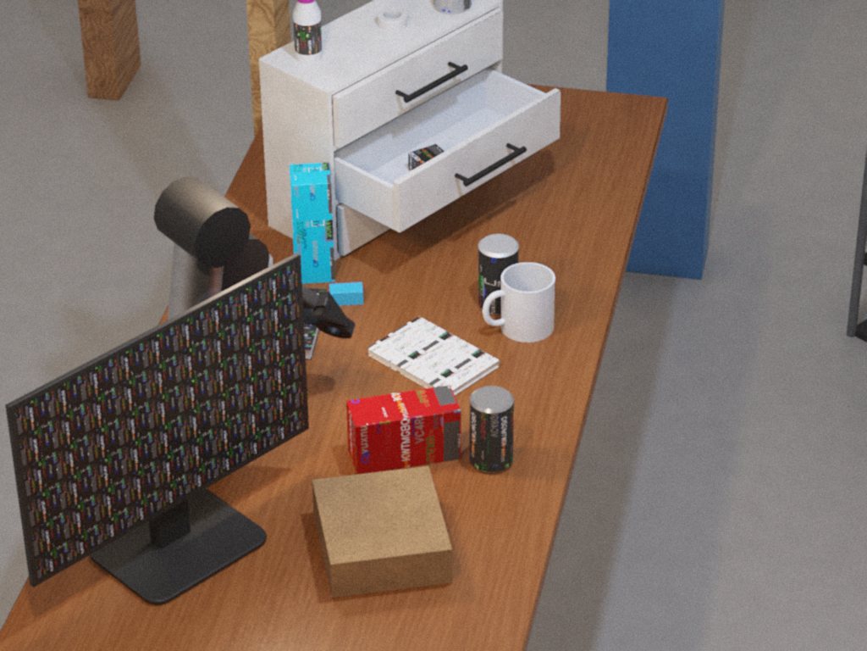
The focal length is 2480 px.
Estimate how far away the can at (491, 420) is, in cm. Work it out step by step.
Actual size ≈ 13.3 cm
Opposite edges: (491, 386), (491, 472)
Size in the image = 472 - 386 = 86 px
Depth = focal length × actual size / size in the image = 2480 × 13.3 / 86 = 383.5 cm
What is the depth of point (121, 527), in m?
3.514
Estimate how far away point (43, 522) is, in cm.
339.5
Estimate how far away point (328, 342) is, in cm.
404.0
